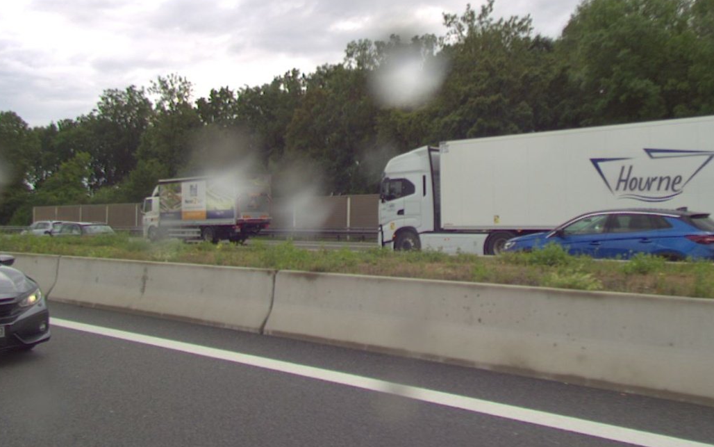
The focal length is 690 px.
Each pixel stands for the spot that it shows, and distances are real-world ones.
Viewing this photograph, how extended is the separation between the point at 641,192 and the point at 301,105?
158 feet

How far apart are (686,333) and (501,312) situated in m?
1.69

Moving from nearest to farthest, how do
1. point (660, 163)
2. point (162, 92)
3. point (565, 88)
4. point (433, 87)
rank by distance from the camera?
point (660, 163)
point (565, 88)
point (433, 87)
point (162, 92)

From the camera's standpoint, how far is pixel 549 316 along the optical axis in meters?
6.45

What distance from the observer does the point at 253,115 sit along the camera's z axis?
7639 cm

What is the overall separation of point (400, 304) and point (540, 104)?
116 ft

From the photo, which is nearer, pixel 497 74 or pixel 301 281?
pixel 301 281

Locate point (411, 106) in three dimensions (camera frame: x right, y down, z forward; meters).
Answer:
(3.47, -7.27, 43.88)

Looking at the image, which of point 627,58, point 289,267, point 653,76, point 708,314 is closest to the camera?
point 708,314

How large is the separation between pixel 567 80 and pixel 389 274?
35.3 m

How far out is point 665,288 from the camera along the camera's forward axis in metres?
6.94

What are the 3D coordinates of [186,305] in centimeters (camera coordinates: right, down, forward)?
(-248, 115, 1004)

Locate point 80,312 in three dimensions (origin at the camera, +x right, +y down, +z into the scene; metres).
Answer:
(-4.54, 1.42, 11.37)

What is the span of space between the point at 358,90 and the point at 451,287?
44.6 metres

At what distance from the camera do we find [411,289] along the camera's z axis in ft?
24.7

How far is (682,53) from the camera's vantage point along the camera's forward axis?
40.0 meters

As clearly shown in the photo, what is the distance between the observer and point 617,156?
19.5m

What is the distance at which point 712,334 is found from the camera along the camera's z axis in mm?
5579

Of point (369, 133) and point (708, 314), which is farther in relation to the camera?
point (369, 133)

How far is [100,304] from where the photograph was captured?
1143 centimetres

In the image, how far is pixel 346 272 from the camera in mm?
8559

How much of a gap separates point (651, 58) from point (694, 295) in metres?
34.5

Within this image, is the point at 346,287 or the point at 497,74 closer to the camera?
the point at 346,287
